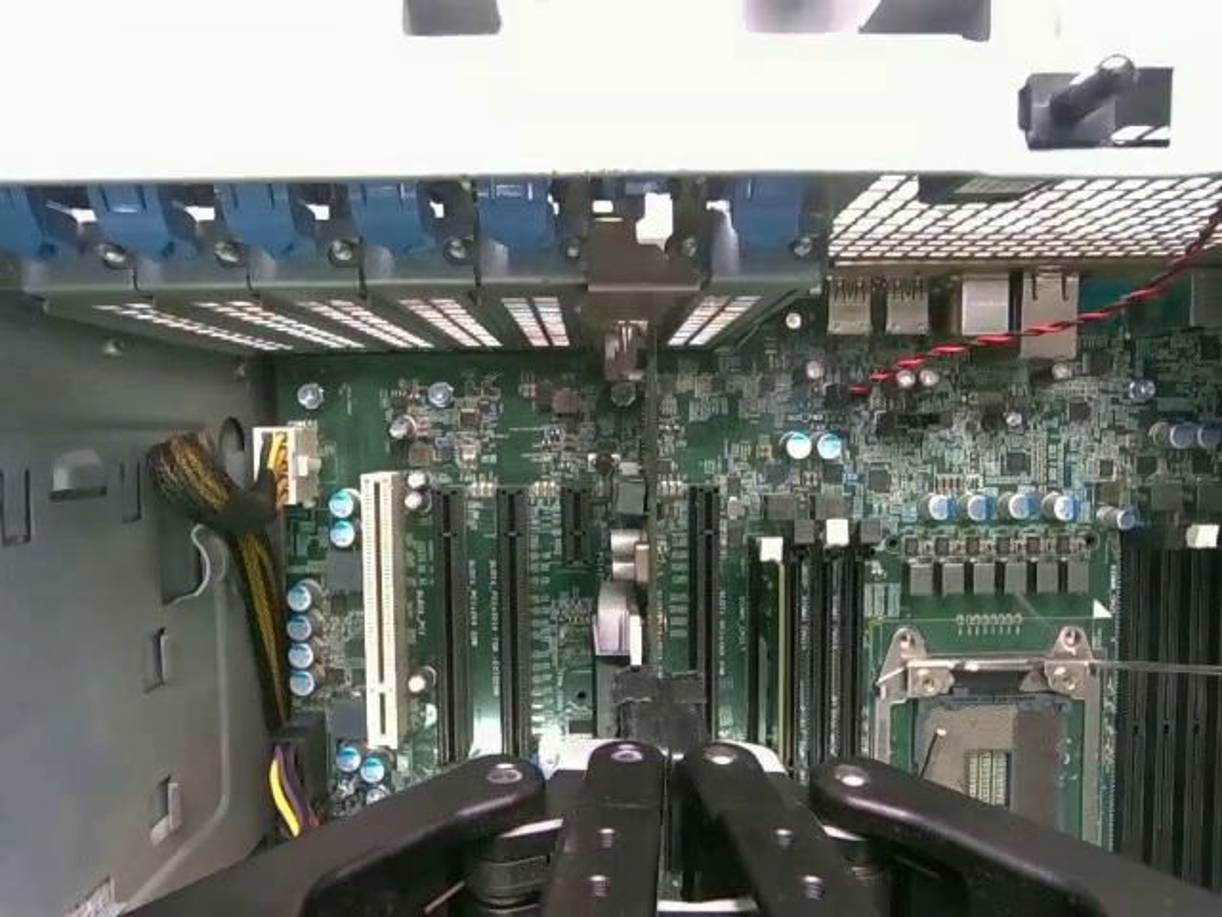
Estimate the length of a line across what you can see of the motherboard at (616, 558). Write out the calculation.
Physical size ~ 27.7 cm
Opposite edges: (288, 546), (1121, 577)
Apparent size = sqrt((1121 - 288)**2 + (577 - 546)**2) = 834 px
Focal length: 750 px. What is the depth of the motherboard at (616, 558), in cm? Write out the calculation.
Depth = focal length * physical size / apparent size = 750 * 27.7 / 834 = 24.9 cm
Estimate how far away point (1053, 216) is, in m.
0.164
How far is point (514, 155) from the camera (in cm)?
9.3
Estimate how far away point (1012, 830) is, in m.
0.090
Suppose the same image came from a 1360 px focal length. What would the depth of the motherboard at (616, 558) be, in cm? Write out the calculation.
Depth = focal length * physical size / apparent size = 1360 * 27.7 / 834 = 45.2 cm
